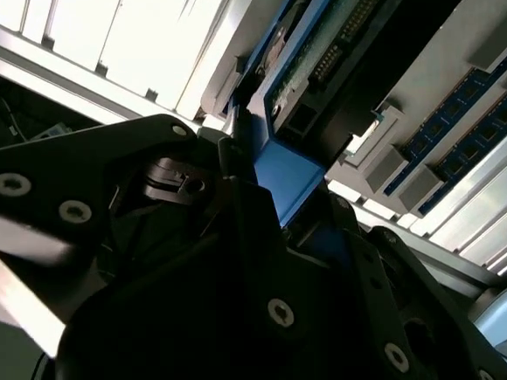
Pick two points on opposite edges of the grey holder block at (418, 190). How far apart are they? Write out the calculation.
Physical size ≈ 3.4 cm
Opposite edges: (405, 207), (433, 173)
Size in the image = √((433 − 405)² + (207 − 173)²) = 44 px
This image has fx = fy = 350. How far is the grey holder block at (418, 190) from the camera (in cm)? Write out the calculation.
Depth = focal length × physical size ÷ size in the image = 350 × 3.4 ÷ 44 = 27.0 cm
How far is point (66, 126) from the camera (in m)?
1.16
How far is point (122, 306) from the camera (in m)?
0.06
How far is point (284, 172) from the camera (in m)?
0.12
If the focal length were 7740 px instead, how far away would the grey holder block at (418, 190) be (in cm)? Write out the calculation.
Depth = focal length × physical size ÷ size in the image = 7740 × 3.4 ÷ 44 = 598.1 cm
